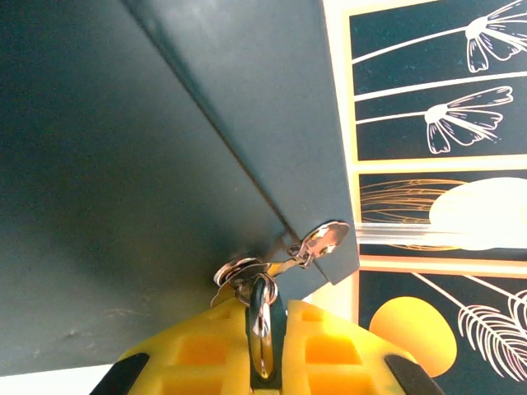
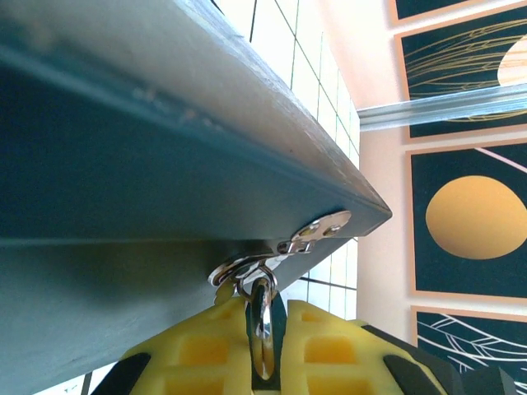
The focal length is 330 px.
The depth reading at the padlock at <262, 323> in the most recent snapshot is 0.072 meters.
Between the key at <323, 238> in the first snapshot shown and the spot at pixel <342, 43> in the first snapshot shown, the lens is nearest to the key at <323, 238> in the first snapshot shown.
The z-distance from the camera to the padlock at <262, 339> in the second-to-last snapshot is 0.068 meters.
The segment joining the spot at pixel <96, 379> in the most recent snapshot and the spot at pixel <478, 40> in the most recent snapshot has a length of 0.723 meters.
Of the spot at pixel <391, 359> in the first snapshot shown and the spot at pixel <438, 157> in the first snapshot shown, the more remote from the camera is the spot at pixel <438, 157> in the first snapshot shown.
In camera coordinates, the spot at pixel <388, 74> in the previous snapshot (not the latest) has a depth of 0.519 meters.
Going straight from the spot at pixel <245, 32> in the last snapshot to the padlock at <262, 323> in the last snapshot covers 0.300 meters.
